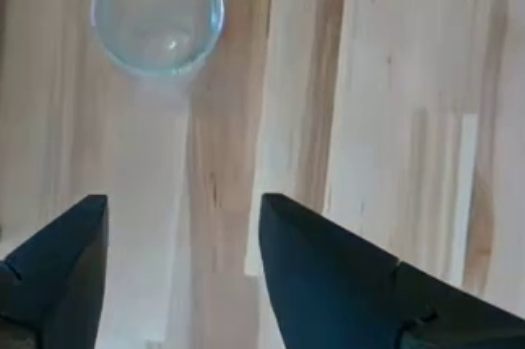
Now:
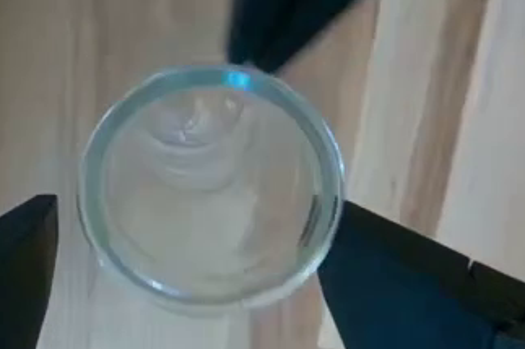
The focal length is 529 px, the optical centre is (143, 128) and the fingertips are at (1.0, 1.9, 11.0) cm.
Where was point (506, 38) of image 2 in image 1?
[358, 36]
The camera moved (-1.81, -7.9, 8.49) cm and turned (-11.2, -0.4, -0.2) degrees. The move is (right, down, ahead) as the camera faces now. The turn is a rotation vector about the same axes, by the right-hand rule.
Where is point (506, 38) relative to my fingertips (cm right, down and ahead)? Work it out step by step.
Match in image 1: (358, 36)
Lens distortion: small
Without the rotation = (358, 36) rotated by (11.2, 0.4, 0.2) degrees = (375, -75)
Parallax in x = 375 − 506 = -131 px
Pixels from centre = 375 − 143 = 232 px
Depth = (focal length × move right − pixels from centre × move ahead) ÷ parallax = (529 × (-1.81) − 232 × 8.49) ÷ (-131) = (-957.49 − 1969.68) ÷ (-131) = -2927.17 ÷ (-131) = 22.3 cm
Right of the camera ≈ 15.5 cm
Down from the camera ≈ -3.9 cm
Offset = (right, down, depth) − fingertips = (15.5, -3.9, 22.3) − (1.0, 1.9, 11.0) = (14.5, -5.8, 11.3) cm
Between the fingers? no
